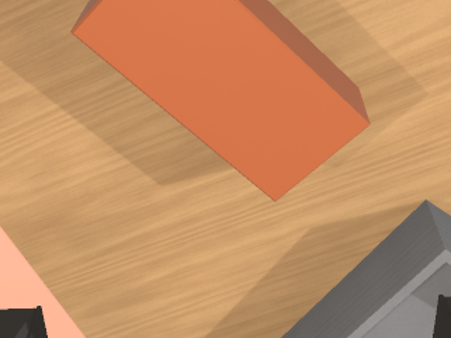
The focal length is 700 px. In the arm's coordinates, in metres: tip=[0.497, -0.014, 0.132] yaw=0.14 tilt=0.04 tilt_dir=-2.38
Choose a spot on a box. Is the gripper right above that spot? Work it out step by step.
Box: pixel (221, 59)
Spot straight below the gripper: (242, 63)
Error right in the image: about -0.006 m
Error up in the image: about 0.001 m
Image right, in the arm's axes = (cos(yaw), sin(yaw)) = (cos(0.14), sin(0.14)) = (0.990, 0.140)
Image up, in the arm's axes = (-sin(yaw), cos(yaw)) = (-0.140, 0.990)
Move = error right * image right + error up * image up = -0.006 * (0.990, 0.140) + 0.001 * (-0.140, 0.990) = (-0.006, 0.000) m
Goal = tip + move = (0.497, -0.014) + (-0.006, 0.000) = (0.491, -0.014) m
Length of the move = sqrt((-0.006)^2 + 0.000^2) = 0.006 m
Lined up (within 0.02 m)? 0.006 < 0.02, so yes
